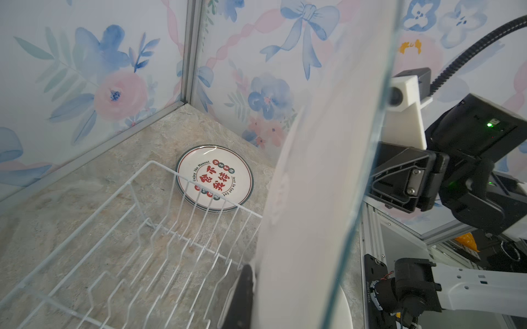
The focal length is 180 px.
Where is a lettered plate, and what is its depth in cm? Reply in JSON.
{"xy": [213, 167], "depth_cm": 50.1}
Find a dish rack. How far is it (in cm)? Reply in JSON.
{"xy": [154, 274], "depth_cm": 32.7}
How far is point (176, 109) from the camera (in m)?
0.610
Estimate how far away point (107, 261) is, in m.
0.314
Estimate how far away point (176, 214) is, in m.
0.404
